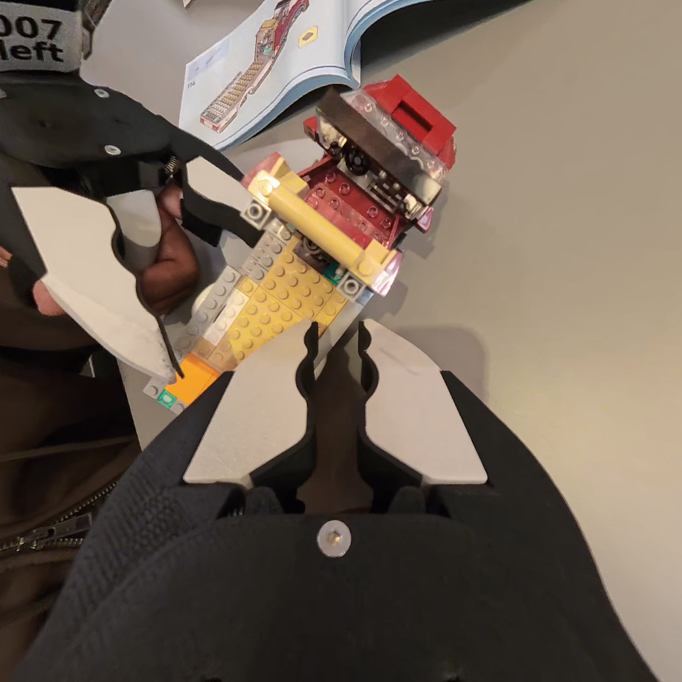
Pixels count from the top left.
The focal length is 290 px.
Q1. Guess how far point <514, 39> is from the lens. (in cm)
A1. 15.1 cm

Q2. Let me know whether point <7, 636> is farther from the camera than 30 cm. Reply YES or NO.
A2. NO

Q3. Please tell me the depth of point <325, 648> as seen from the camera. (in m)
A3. 0.039 m

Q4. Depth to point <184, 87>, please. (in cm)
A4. 28.8 cm

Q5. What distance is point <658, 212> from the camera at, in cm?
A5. 11.4 cm

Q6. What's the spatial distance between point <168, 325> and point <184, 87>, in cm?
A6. 25.0 cm

